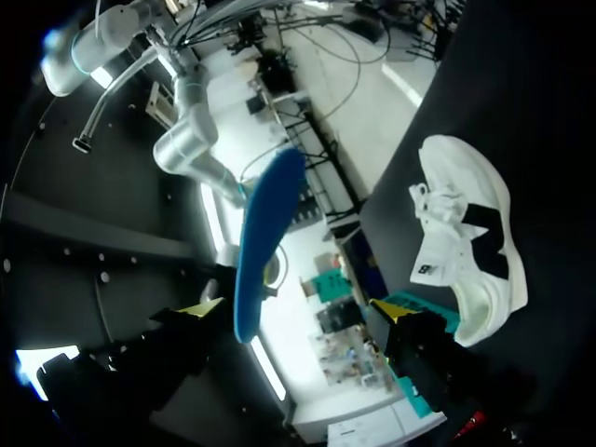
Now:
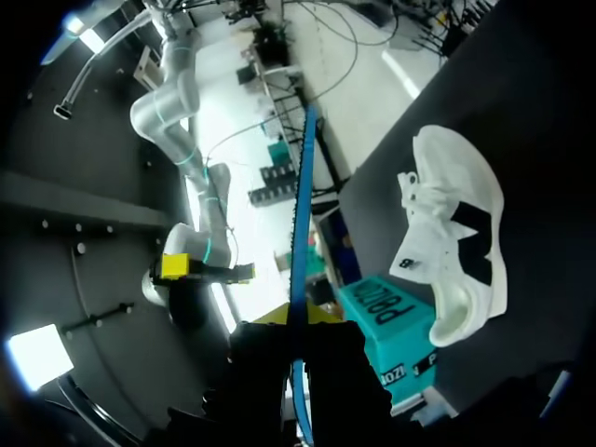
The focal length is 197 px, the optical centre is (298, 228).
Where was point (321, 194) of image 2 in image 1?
[342, 216]
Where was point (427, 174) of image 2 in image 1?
[436, 183]
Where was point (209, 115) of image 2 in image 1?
[225, 147]
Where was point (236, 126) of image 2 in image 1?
[251, 156]
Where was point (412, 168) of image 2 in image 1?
[421, 179]
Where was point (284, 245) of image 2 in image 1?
[309, 270]
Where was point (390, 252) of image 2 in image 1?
[411, 263]
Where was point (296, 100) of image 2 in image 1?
[307, 125]
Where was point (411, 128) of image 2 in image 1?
[416, 141]
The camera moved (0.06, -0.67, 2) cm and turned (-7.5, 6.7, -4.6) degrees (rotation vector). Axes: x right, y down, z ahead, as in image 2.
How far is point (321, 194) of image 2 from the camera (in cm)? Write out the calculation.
In image 1: (342, 216)
Lens distortion: small
Without the rotation = (342, 216) rotated by (7.5, -6.7, 4.6) degrees = (321, 193)
Parallax in y = 193 - 194 = -1 px, too small to triangulate
Depth by eye ≈ 313.3 cm
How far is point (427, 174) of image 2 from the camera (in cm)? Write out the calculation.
In image 1: (436, 183)
Lens distortion: too large to triangulate
Depth by eye ≈ 20.2 cm
